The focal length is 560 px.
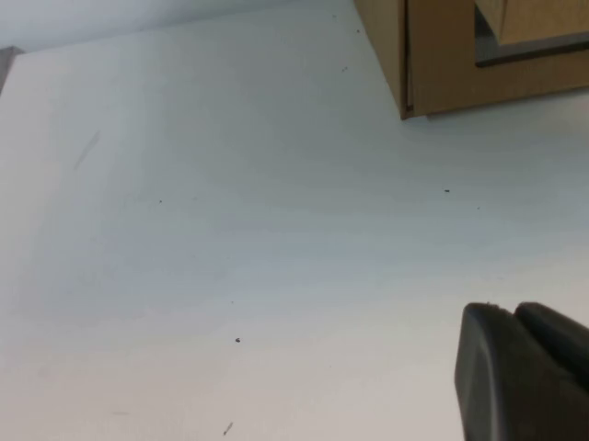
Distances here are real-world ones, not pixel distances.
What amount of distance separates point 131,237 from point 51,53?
34.8 centimetres

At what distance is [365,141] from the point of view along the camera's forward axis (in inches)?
15.40

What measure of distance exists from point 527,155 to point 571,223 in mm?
65

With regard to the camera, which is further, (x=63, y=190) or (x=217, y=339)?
(x=63, y=190)

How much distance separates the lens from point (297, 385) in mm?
266

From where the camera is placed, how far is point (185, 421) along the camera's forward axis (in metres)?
0.262

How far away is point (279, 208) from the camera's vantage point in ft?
1.152

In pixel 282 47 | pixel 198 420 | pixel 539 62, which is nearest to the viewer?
pixel 198 420

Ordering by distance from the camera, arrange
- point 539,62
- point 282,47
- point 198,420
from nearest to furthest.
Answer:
point 198,420
point 539,62
point 282,47

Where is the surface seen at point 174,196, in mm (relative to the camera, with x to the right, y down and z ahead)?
(-78, -22, 381)

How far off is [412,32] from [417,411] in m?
0.230

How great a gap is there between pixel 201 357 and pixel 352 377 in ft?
0.257

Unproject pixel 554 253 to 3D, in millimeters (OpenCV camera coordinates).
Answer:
(137, 13, 290)

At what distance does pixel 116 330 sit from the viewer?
1.008 ft

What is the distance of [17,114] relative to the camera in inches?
20.00

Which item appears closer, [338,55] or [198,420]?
[198,420]

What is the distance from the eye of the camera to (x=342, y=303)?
29.4 centimetres

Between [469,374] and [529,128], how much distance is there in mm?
308

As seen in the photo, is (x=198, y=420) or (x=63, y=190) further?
(x=63, y=190)

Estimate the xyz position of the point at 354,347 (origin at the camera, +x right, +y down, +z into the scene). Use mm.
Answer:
(33, 59, 275)

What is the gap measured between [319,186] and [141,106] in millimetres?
206

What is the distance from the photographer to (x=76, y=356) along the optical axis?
0.299 meters

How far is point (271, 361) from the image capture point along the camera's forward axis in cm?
27.7
